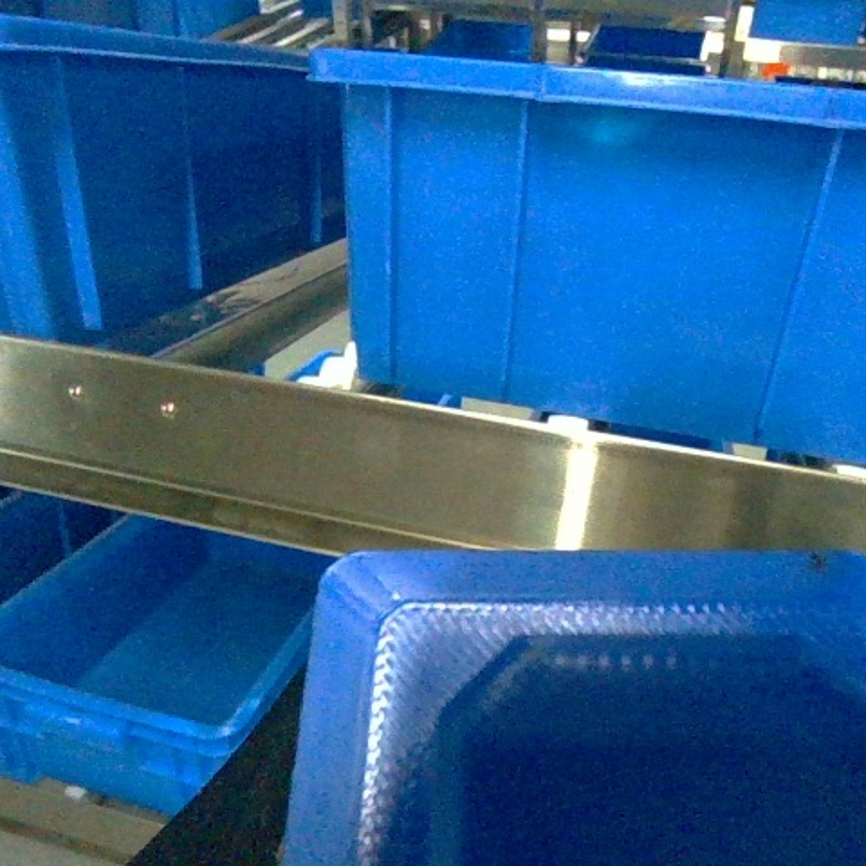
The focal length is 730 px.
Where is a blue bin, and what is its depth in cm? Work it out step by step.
Pixel: (755, 262)
Endpoints: (658, 429), (689, 80)
Size in pixels = √((689 - 658)² + (429 - 80)²) = 350 px
Physical size ≈ 16.6 cm
Depth = focal length · physical size / size in pixels = 730 · 16.6 / 350 = 34.6 cm
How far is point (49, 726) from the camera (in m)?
0.70
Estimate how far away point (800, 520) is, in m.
0.32
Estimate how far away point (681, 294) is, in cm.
35.1
